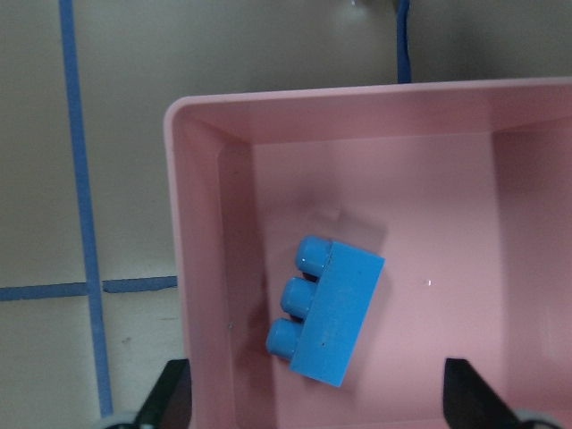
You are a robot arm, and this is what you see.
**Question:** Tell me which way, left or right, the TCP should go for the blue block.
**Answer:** right

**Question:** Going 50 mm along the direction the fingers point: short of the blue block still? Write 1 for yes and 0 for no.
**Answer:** 1

